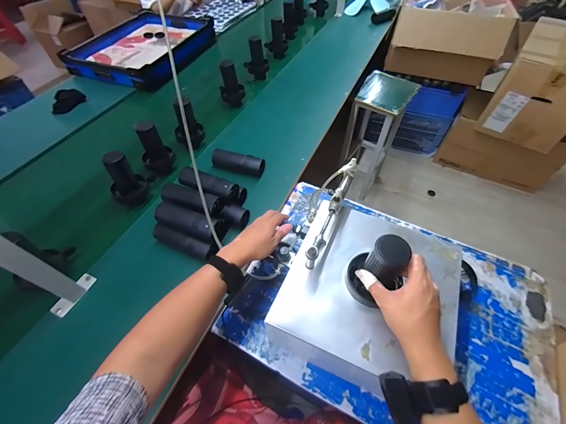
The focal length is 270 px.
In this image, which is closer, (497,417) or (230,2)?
(497,417)

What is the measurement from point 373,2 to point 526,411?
2.12 m

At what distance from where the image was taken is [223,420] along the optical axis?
577 millimetres

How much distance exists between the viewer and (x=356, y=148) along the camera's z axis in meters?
1.75

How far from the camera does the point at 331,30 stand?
5.571 ft

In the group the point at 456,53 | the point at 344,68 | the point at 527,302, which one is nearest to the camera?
the point at 527,302

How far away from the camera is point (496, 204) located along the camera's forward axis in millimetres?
1700

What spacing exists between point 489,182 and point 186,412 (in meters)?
2.14

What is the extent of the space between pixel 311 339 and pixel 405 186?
1655 millimetres

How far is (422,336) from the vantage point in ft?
1.23

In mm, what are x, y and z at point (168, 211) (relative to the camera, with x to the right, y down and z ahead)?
(-280, -1, 669)

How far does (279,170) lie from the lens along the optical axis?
34.75 inches

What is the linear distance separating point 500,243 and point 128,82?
2.06 m

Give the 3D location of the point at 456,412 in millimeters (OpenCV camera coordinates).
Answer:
(210, 245, 332)

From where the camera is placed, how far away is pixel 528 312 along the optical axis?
63.6 centimetres

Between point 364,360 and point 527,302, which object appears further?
point 527,302

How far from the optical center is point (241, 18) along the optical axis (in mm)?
1759

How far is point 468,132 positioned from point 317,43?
1.06m

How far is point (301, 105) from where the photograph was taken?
1096 millimetres

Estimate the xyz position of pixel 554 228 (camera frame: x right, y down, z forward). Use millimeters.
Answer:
(1522, 96, 1533)

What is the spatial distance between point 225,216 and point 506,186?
6.412 feet

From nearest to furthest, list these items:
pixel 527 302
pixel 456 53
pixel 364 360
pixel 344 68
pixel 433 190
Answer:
pixel 364 360, pixel 527 302, pixel 344 68, pixel 456 53, pixel 433 190

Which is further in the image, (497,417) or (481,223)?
(481,223)
